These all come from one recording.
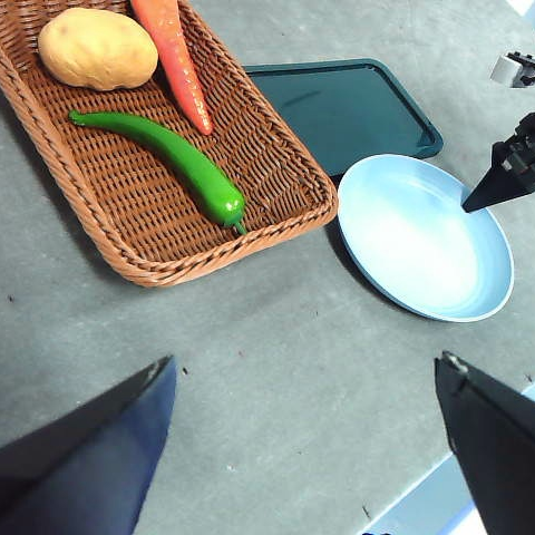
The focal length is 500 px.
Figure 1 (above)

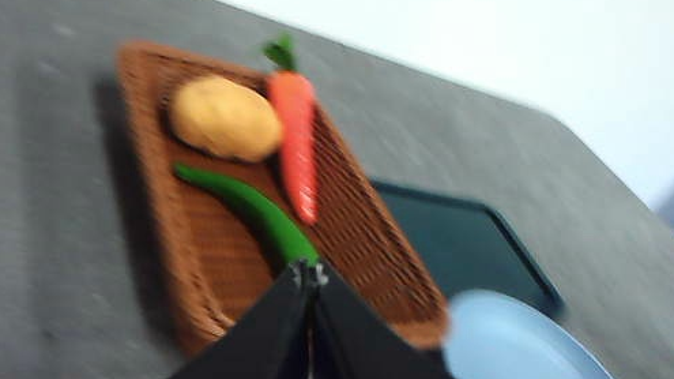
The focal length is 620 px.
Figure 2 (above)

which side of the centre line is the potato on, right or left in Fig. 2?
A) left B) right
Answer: A
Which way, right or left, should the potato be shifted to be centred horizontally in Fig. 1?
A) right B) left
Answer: A
